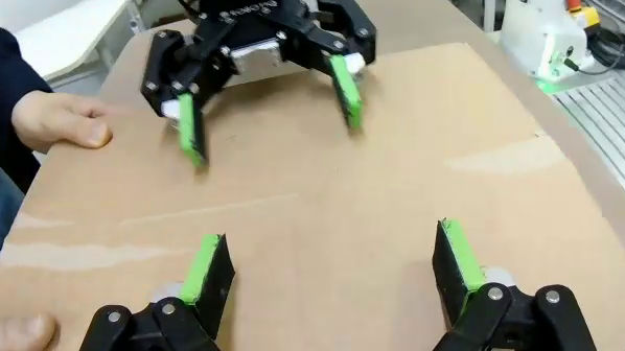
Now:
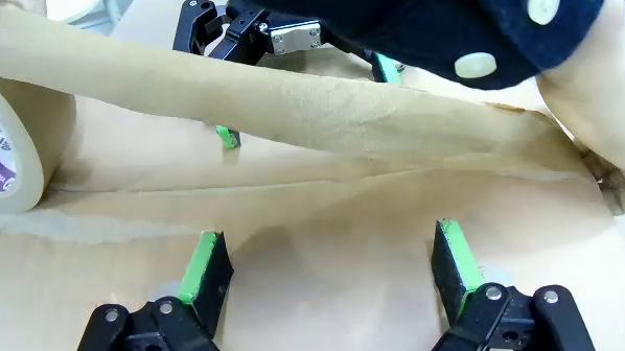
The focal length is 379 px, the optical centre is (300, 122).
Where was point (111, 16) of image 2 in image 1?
[106, 65]
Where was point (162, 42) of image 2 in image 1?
hidden
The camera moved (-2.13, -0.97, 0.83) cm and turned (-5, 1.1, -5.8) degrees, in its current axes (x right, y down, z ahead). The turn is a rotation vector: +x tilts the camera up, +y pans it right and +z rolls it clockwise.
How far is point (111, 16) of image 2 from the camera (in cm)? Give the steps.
In image 1: (106, 65)
Lens distortion: too large to triangulate
Estimated depth: about 93.5 cm
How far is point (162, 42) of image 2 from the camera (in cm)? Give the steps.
In image 1: hidden, so can't triangulate
Estimated depth: about 50.6 cm
